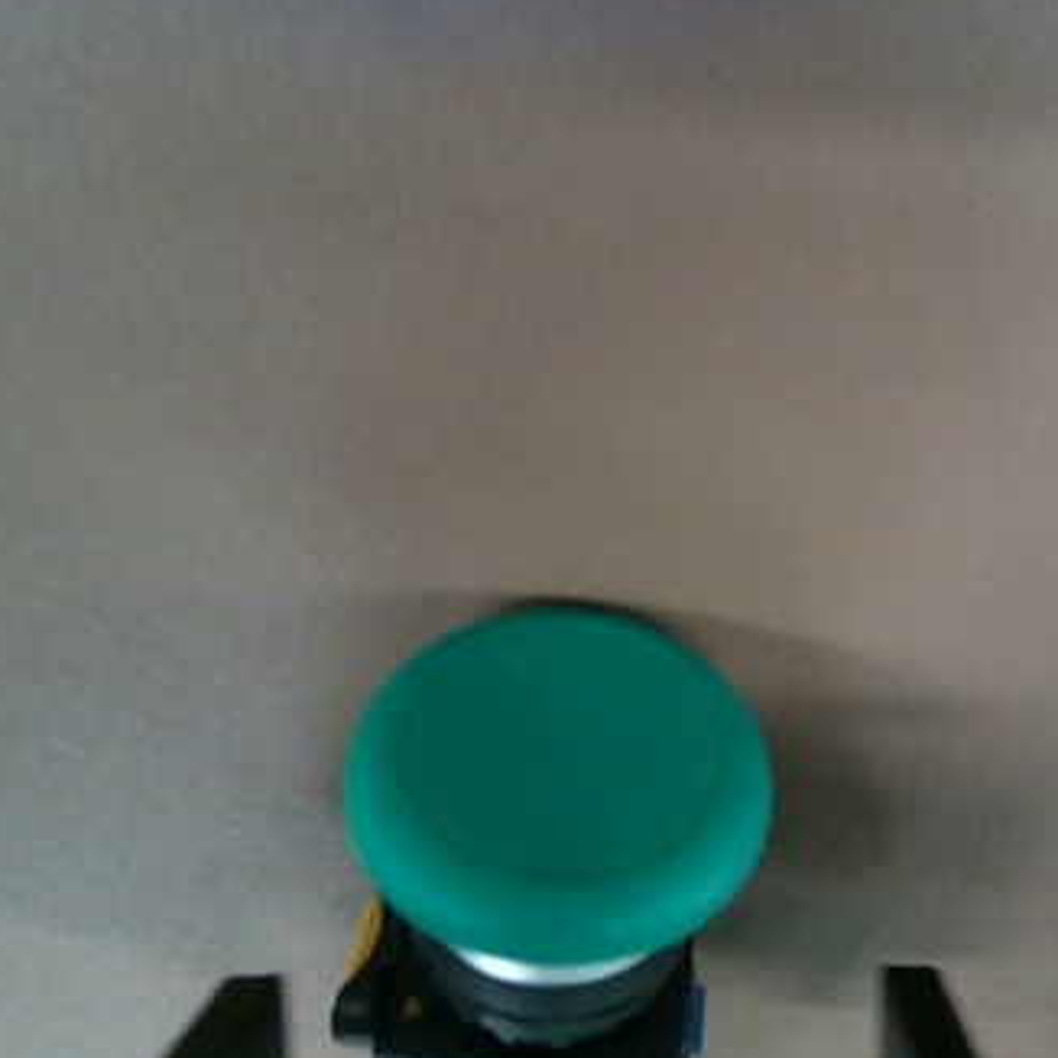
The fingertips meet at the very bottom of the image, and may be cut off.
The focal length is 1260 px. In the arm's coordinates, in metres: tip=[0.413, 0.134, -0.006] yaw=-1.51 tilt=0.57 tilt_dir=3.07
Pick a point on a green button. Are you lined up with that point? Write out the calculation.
Green button: pixel (559, 774)
Going straight down, the gripper lands at: (587, 1018)
Gap right in the image ~ 0.003 m
Gap up in the image ~ 0.065 m
Image right, in the arm's axes = (cos(yaw), sin(yaw)) = (cos(-1.51), sin(-1.51)) = (0.061, -0.998)
Image up, in the arm's axes = (-sin(yaw), cos(yaw)) = (0.998, 0.061)
Move = gap right * image right + gap up * image up = 0.003 * (0.061, -0.998) + 0.065 * (0.998, 0.061) = (0.065, 0.001) m
New position = tip + move = (0.413, 0.134) + (0.065, 0.001) = (0.478, 0.135) m
Distance to move = sqrt(0.065**2 + 0.001**2) = 0.065 m
Lined up (within 0.02 m)? 0.065 >= 0.02, so no
